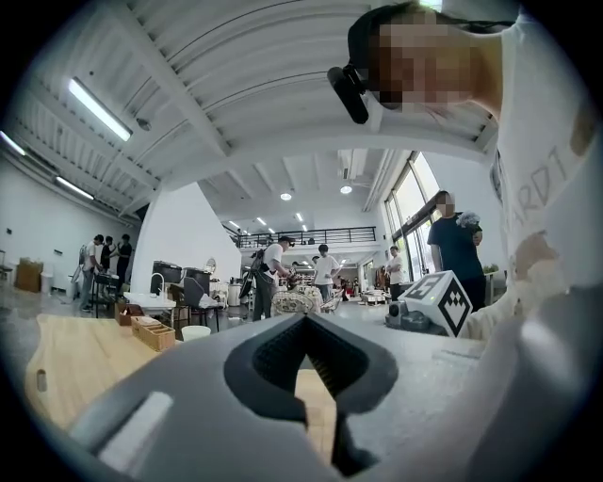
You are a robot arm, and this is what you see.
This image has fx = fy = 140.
[request] How much distance separates the camera from the point at (304, 215) in m? Leave out the unit.
[reply] 7.50
[request] In the actual world, the point at (240, 116) is how far from the point at (304, 215) in m? Leave out the unit.
[reply] 6.27
[request] depth from camera for the point at (343, 138)
Give it in m. Leave out the unit.
[reply] 1.40
